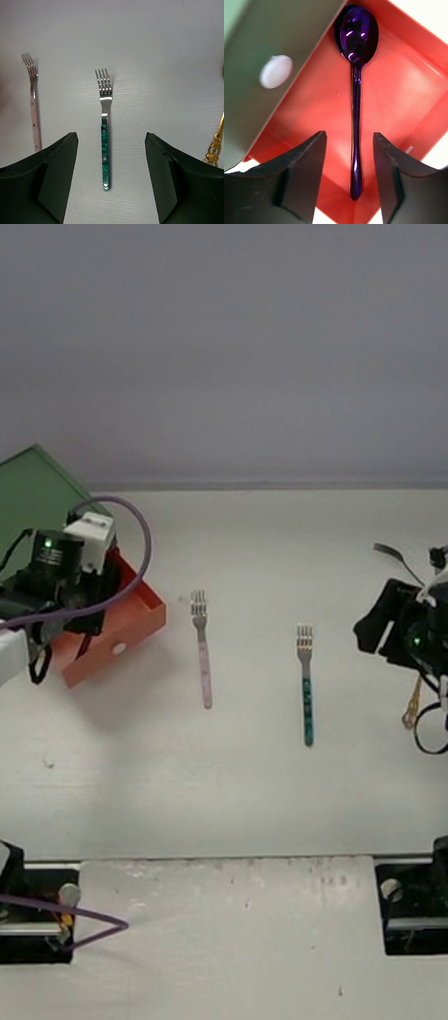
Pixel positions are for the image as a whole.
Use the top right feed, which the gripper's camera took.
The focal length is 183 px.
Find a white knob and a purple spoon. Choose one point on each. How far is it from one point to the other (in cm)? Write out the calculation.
White knob: pixel (276, 71), depth ≈ 10.0 cm
Purple spoon: pixel (356, 93), depth ≈ 20.5 cm
Offset across the image ≈ 4.4 cm
Depth offset = 20.5 - 10.0 = 10.5 cm
Straight-line distance = sqrt(offset across the image^2 + depth offset^2) = sqrt(4.4^2 + 10.5^2) = 11.4 cm
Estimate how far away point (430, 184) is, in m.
0.044
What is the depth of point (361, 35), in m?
0.181
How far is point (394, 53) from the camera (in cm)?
20.2
